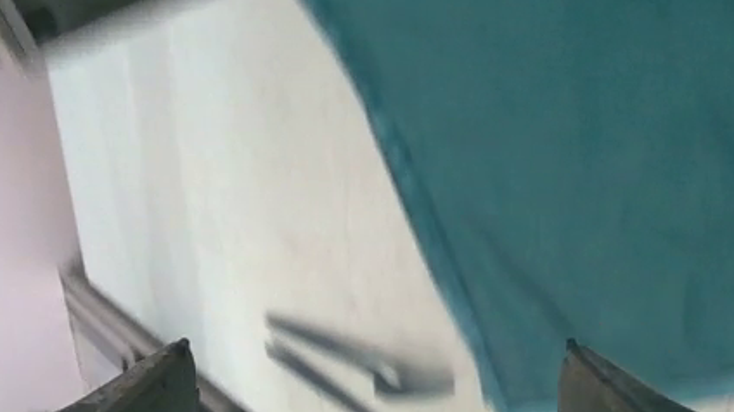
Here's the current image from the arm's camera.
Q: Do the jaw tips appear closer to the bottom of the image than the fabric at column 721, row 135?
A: yes
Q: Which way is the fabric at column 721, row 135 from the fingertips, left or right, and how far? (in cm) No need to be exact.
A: 11 centimeters right
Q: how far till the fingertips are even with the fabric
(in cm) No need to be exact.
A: 11 centimeters
